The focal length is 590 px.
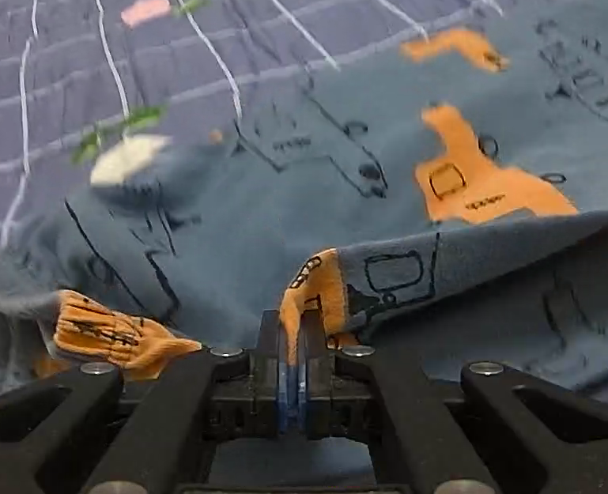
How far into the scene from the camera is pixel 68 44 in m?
0.421

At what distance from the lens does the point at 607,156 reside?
8.47 inches

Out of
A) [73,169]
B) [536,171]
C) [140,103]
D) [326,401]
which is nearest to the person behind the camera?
[326,401]

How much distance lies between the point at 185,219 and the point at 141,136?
116 millimetres

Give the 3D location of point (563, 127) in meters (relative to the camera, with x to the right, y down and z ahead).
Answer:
(0.111, -0.049, 0.233)

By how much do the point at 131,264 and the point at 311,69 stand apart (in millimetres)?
195

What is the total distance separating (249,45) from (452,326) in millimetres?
261

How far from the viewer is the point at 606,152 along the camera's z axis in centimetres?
21.7

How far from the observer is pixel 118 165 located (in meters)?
0.299

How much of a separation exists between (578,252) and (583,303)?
0.022 meters

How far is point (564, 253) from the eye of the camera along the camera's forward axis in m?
0.211

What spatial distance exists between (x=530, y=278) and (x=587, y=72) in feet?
0.381

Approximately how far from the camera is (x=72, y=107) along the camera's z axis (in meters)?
0.350

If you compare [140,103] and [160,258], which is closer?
[160,258]

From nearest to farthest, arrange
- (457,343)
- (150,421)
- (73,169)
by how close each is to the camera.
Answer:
(150,421) → (457,343) → (73,169)

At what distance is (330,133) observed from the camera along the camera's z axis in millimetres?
236

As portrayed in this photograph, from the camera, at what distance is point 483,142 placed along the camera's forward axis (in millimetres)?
231

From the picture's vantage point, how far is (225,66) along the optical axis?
360 mm

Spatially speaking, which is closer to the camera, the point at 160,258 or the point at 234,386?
the point at 234,386

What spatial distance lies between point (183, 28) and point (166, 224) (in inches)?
9.57

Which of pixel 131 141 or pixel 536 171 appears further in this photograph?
pixel 131 141

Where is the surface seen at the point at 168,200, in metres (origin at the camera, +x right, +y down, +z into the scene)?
(-0.052, -0.018, 0.225)

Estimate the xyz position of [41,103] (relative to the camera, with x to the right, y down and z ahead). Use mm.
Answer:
(-175, -92, 360)
